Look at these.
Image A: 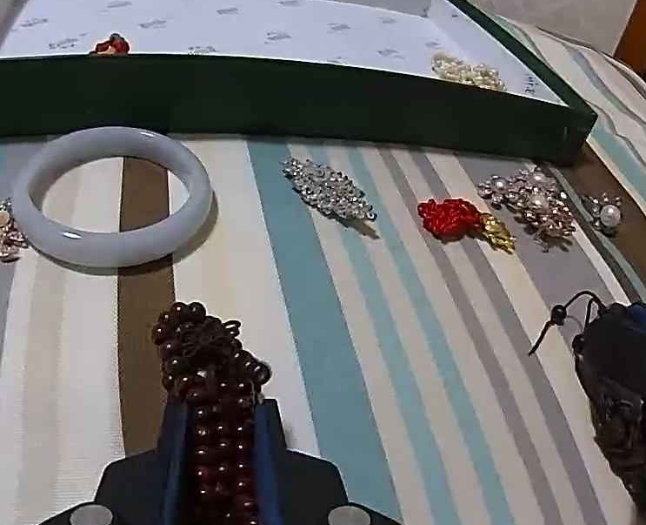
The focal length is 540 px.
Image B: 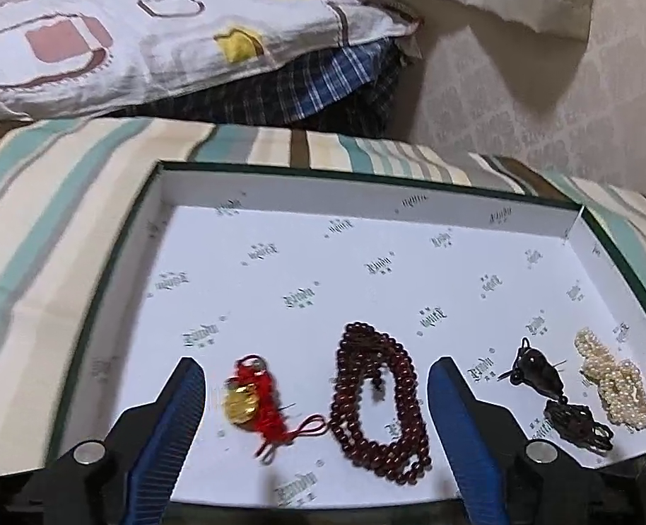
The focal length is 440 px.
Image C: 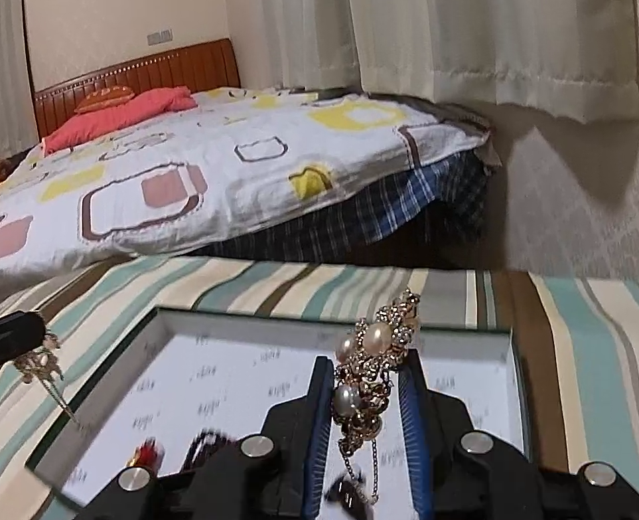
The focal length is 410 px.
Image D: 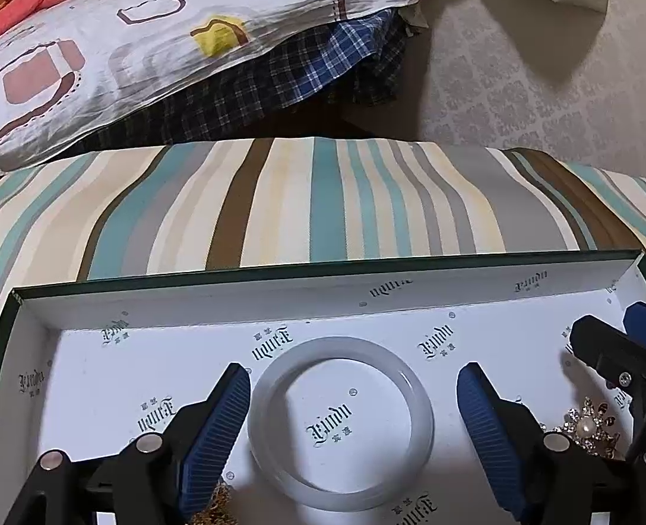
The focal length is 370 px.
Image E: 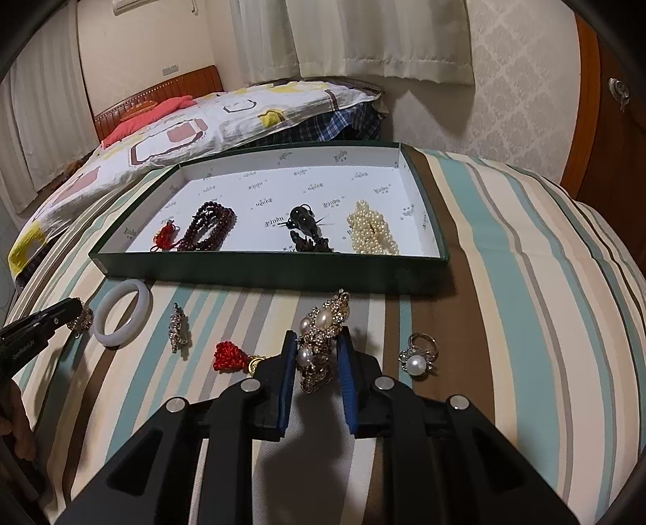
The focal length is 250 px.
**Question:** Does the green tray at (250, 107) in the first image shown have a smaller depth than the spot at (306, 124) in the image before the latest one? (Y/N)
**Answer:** Y

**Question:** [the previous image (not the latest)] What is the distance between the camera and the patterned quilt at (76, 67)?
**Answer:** 37.1 cm

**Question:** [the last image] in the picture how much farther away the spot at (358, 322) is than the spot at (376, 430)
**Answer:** 8.7 cm

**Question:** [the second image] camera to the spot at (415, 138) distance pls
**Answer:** 105.0 cm

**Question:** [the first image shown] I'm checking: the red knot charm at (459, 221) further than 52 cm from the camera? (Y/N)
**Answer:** N

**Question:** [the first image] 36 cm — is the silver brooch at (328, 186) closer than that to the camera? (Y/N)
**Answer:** Y

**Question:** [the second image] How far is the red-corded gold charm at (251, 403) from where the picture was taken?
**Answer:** 17.9 cm

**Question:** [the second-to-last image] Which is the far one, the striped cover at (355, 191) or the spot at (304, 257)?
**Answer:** The striped cover at (355, 191)

